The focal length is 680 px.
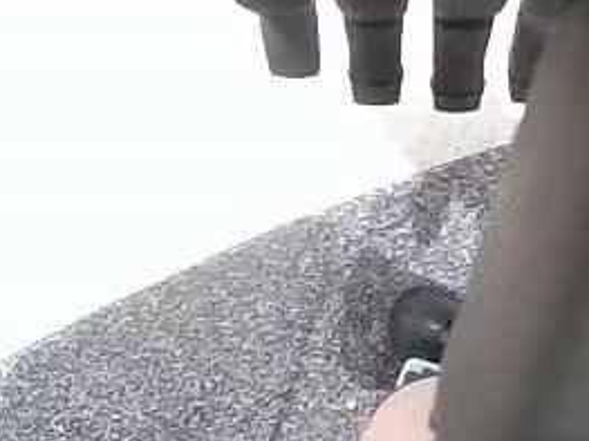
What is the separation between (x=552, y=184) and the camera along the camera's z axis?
0.061 meters

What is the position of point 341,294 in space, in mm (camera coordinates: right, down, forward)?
(37, 55, 528)

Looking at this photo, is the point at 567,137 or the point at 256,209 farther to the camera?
the point at 256,209

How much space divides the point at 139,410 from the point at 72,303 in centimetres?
9.5

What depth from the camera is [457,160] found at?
0.515 meters

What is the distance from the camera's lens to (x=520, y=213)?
0.221 feet

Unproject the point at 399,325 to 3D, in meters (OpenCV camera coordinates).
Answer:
(0.079, 0.077, 0.509)

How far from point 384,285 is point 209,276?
13.3cm

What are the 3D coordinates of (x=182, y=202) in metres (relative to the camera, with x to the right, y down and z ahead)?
(-0.083, -0.015, 0.550)

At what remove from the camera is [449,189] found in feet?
1.691

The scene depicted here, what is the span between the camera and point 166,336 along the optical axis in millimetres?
550

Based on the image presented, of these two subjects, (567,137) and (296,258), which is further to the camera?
(296,258)

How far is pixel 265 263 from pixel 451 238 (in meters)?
0.143

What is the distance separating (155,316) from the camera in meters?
0.552

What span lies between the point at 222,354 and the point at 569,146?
502mm

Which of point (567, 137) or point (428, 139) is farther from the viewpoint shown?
point (428, 139)

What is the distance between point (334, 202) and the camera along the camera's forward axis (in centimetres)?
53.0

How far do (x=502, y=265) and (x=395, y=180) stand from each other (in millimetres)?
456

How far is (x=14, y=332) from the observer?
1.870ft

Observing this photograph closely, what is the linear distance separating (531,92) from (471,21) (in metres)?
0.103

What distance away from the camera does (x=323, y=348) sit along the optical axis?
0.530 m
